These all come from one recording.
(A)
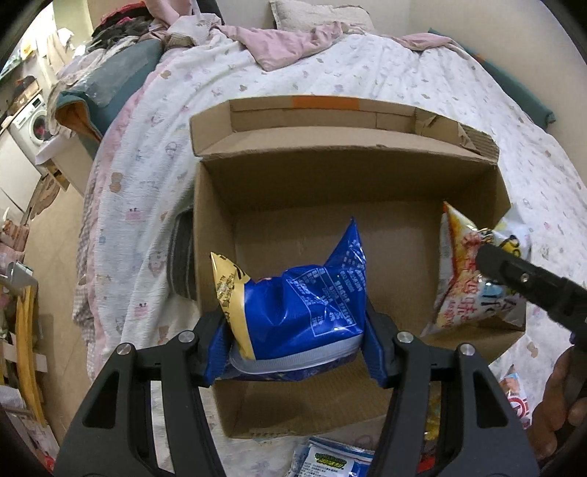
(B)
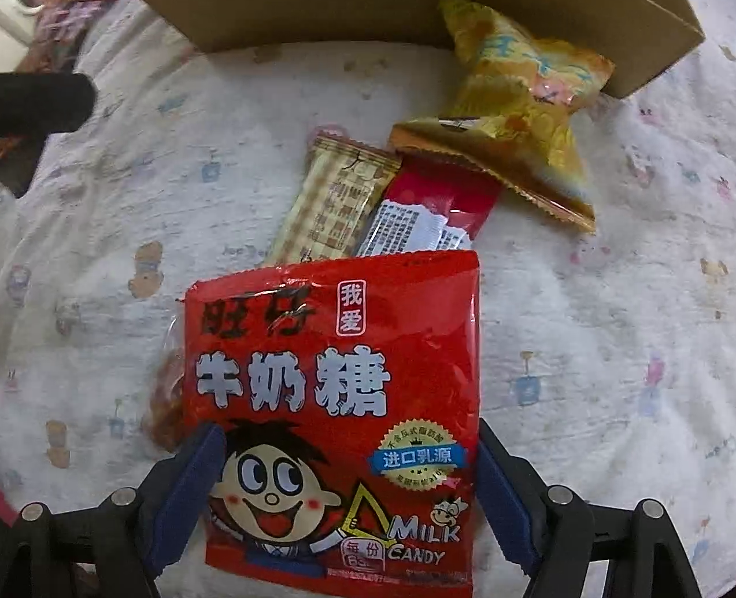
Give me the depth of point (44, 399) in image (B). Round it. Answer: 0.19 meters
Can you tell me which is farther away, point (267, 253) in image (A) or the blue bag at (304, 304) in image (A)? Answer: point (267, 253) in image (A)
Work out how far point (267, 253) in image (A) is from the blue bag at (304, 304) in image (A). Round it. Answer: 0.14 meters
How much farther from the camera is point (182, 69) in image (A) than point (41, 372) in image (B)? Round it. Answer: 0.12 meters
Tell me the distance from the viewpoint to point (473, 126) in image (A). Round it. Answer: 0.35 meters
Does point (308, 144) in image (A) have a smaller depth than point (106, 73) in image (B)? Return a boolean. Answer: true
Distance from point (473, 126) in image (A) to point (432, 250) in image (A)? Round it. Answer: 0.38 meters
